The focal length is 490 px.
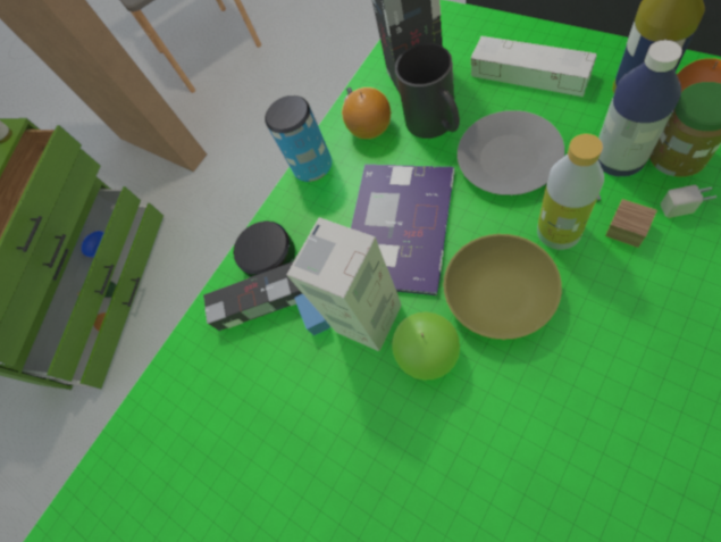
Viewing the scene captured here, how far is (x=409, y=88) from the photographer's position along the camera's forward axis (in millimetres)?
658

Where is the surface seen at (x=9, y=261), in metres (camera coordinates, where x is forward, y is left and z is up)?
(1.372, 0.990, 0.026)

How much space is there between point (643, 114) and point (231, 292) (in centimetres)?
54.7

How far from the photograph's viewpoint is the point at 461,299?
61.6cm

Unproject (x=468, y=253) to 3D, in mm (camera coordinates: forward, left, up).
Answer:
(627, -139, 22)

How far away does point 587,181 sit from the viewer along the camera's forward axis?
1.658 ft

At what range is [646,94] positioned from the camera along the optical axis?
0.53m

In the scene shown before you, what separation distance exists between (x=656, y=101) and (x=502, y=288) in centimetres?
26.6

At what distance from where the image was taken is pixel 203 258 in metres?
1.87

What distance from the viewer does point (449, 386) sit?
587 mm

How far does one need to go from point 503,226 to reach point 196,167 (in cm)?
170.9

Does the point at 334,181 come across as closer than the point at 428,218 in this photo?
No

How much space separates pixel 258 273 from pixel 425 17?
0.42 meters

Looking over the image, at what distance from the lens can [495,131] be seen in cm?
71.3

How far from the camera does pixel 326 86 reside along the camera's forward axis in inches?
83.02

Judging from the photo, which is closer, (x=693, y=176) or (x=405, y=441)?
(x=405, y=441)

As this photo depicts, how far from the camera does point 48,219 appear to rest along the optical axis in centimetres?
150.4

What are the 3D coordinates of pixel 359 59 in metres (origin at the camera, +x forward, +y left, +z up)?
(2.134, 0.005, 0.927)

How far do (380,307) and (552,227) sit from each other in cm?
23.1

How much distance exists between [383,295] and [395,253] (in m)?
0.12
